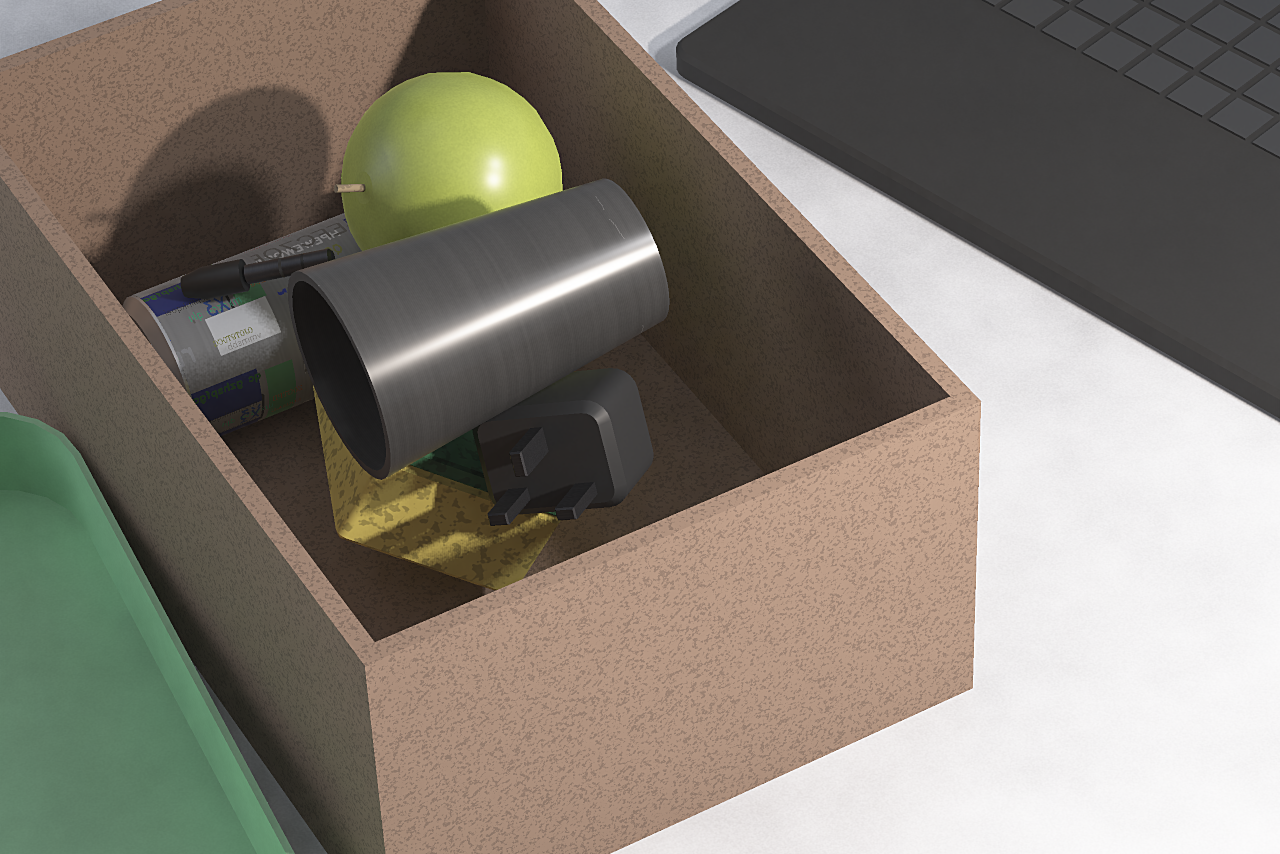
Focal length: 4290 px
[request] What depth does the camera see the point at x=579, y=491 at? Tell me briefly.
[reply] It's about 1.27 meters away.
[request] Between the point at x=729, y=445 and the point at x=324, y=578, which is nearer the lens? Tell me briefly.
[reply] Should be the point at x=324, y=578.
[request] Depth estimate for the plug at x=566, y=447, please. Tell me briefly.
[reply] The depth is 1.28 meters.
[request] Estimate how far from the lens the cup at x=472, y=318 is. Tell me briefly.
[reply] Close to 1.24 meters.
